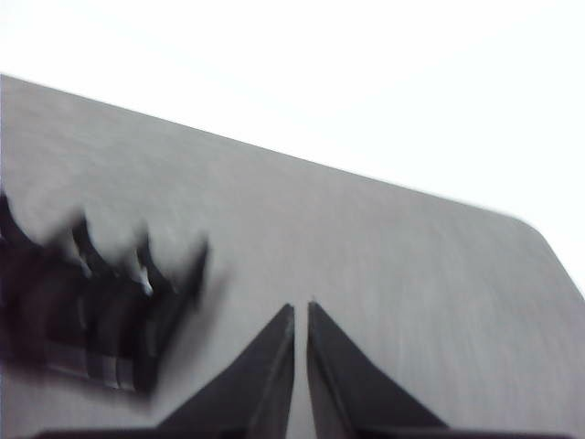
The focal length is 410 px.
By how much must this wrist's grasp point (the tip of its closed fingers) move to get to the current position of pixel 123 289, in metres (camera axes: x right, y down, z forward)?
(-0.142, 0.027, 0.208)

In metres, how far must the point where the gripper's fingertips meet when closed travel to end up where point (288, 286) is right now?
0.311

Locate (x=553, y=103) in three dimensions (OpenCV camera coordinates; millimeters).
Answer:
(382, -173, 624)

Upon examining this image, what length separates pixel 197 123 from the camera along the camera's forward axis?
0.700 m

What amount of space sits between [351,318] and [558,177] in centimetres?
49.4

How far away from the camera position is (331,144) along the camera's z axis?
2.305 feet

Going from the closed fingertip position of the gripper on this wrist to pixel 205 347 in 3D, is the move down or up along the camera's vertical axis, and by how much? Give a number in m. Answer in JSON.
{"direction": "down", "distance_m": 0.079}

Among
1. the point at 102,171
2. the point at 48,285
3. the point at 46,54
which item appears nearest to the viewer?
the point at 48,285

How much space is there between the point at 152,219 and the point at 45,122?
254mm

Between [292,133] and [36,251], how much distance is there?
1.465 ft

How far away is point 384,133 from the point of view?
2.239 ft

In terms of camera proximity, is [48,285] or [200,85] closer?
[48,285]

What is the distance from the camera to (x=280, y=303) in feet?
1.343

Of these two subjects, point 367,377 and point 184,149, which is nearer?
point 367,377

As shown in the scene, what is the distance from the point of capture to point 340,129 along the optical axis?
2.252ft

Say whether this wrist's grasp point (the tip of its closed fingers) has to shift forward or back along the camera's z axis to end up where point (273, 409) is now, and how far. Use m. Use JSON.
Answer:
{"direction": "back", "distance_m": 0.039}

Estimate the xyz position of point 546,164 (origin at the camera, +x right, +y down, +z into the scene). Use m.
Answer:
(0.403, -0.089, 0.678)

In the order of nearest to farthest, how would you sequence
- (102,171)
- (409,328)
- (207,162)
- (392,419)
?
(392,419)
(409,328)
(102,171)
(207,162)

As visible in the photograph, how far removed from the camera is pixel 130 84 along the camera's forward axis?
675mm

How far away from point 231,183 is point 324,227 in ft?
0.469

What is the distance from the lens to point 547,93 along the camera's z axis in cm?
61.6

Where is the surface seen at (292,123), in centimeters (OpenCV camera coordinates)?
(-1.1, -15.9, 68.7)

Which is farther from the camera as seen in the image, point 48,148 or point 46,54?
point 46,54

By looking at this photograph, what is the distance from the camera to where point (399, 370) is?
0.380 m

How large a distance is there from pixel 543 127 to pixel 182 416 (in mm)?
723

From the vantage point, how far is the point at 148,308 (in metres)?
0.333

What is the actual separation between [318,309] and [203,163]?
0.507m
